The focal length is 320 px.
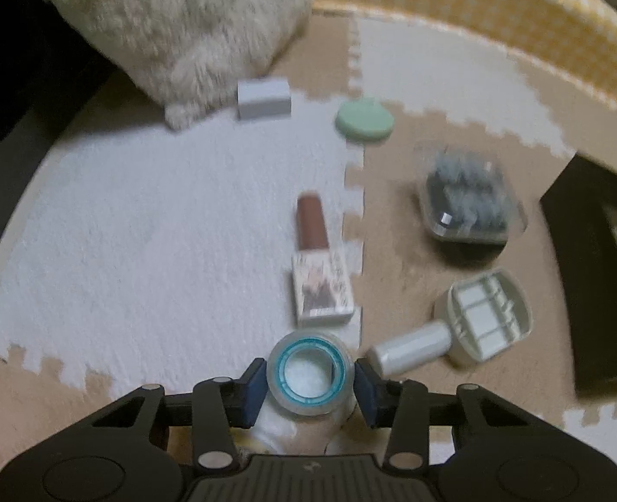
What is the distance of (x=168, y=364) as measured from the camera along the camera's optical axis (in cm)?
17.0

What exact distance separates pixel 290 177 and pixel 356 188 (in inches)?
1.99

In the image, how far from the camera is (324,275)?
17.9 cm

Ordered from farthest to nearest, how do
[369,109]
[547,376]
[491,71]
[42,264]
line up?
[491,71]
[369,109]
[42,264]
[547,376]

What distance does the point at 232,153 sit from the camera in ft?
0.829

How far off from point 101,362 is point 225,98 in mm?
244

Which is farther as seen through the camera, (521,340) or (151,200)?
(151,200)

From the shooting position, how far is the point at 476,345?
6.43 inches

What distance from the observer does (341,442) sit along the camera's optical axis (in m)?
0.153

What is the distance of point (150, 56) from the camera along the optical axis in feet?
0.682

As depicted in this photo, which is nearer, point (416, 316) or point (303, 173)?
point (416, 316)

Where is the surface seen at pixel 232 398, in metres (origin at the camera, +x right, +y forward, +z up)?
(-0.027, 0.102, -0.051)

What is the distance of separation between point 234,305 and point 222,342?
0.024 meters

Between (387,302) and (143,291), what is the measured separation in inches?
6.22

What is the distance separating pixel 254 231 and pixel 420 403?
0.528ft

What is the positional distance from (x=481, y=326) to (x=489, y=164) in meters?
0.115

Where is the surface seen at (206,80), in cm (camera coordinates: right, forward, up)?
(-8.9, 25.0, 15.5)

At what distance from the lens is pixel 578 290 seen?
0.179m

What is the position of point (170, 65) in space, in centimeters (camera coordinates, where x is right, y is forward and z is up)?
(-11.6, 22.5, 16.2)

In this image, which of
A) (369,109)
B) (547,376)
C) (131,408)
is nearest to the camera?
(131,408)

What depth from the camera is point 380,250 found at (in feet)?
0.697

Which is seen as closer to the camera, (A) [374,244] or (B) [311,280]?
(B) [311,280]

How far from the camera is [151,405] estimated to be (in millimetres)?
79
